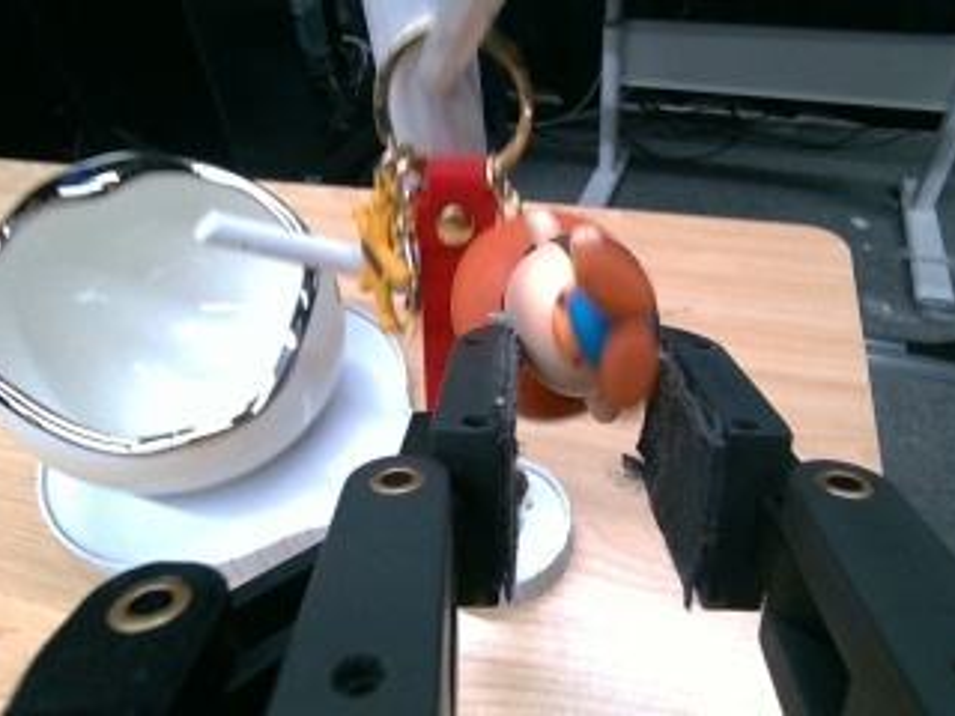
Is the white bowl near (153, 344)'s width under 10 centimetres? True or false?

false

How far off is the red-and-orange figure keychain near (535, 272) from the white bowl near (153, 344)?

25.3 centimetres

